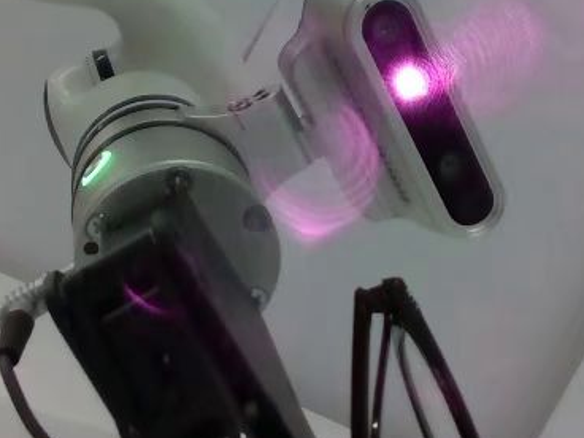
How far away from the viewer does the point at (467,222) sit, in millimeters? approx. 285 millimeters
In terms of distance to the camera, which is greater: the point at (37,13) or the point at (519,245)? the point at (519,245)
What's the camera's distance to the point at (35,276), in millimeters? approx. 706 millimeters
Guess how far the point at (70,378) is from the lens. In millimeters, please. approx. 619 millimeters
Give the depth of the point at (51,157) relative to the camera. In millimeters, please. approx. 682 millimeters
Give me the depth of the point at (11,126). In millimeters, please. approx. 670 millimeters
